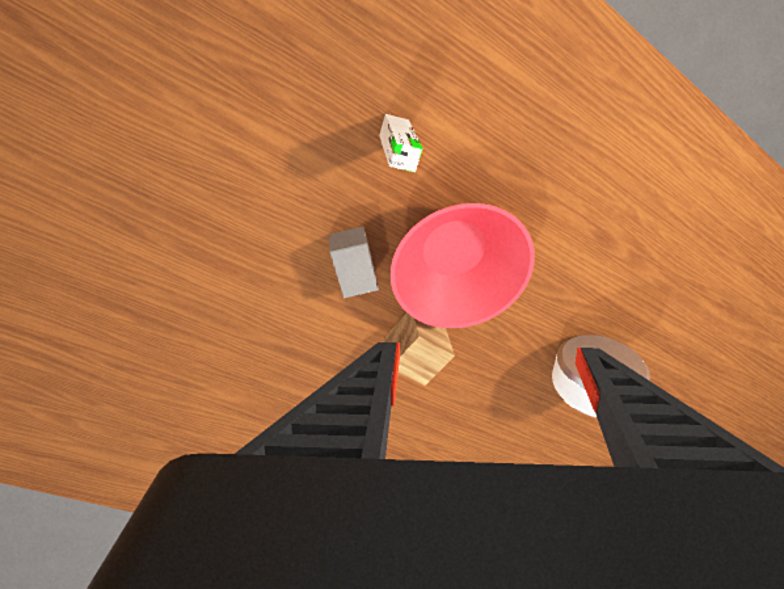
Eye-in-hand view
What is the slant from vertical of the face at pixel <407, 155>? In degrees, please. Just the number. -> 90
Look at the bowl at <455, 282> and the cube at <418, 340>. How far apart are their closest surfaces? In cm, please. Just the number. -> 1.2
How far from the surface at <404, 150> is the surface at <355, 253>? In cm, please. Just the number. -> 10.6
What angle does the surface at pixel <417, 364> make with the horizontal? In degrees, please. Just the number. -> 0
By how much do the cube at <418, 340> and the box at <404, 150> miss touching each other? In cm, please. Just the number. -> 15.8
